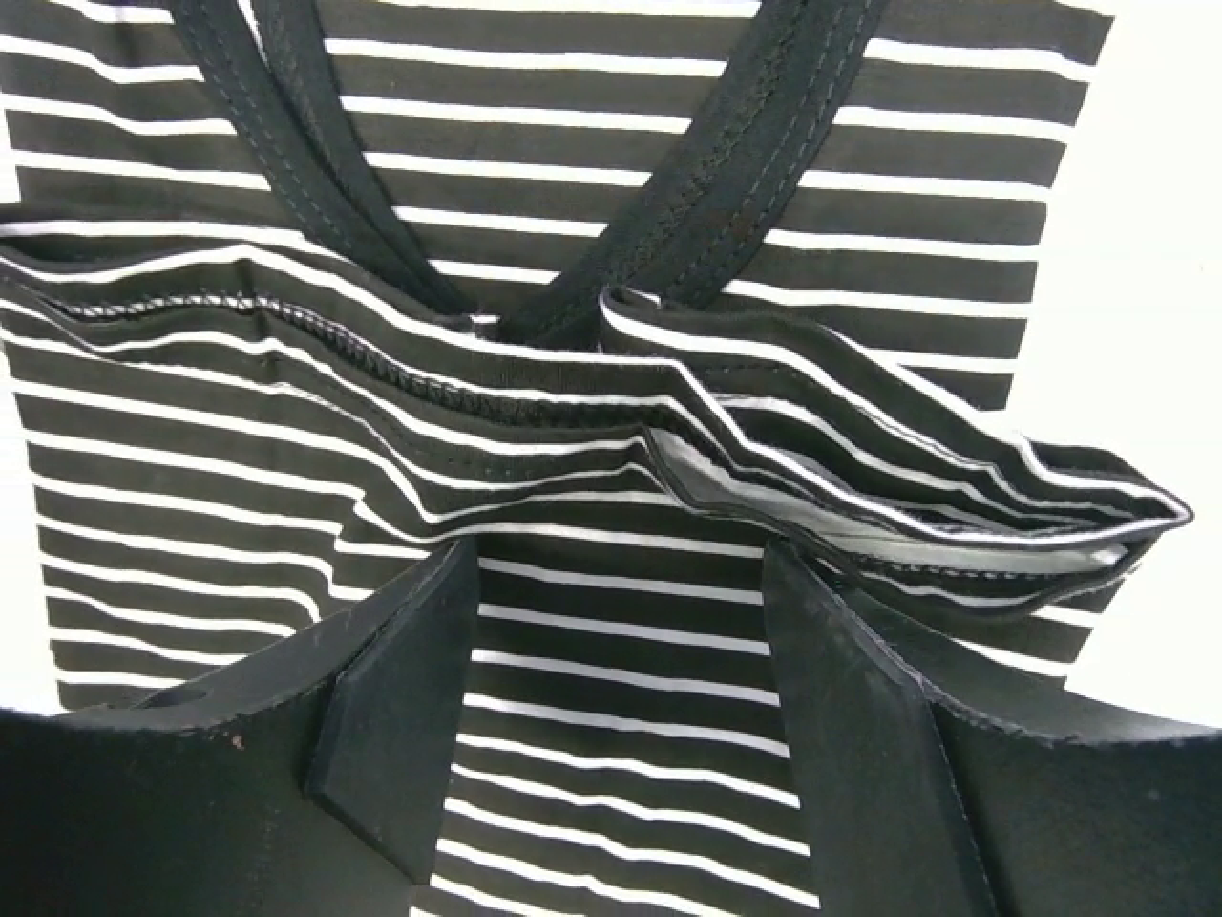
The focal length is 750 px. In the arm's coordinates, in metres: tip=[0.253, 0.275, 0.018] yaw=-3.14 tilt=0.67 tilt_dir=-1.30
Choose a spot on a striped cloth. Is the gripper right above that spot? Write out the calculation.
Striped cloth: at (260, 430)
Spot straight below the gripper: (625, 550)
Error right in the image ≈ -0.080 m
Error up in the image ≈ 0.022 m
Image right, in the arm's axes = (cos(yaw), sin(yaw)) = (cos(-3.14), sin(-3.14)) = (-1.000, -0.002)
Image up, in the arm's axes = (-sin(yaw), cos(yaw)) = (0.002, -1.000)
Move = error right × image right + error up × image up = -0.080 × (-1.000, -0.002) + 0.022 × (0.002, -1.000) = (0.080, -0.022) m
New position = tip + move = (0.253, 0.275) + (0.080, -0.022) = (0.333, 0.253) m
Distance to move = √(0.080² + (-0.022)²) = 0.083 m
Lined up (within 0.02 m)? 0.083 ≥ 0.02, so no
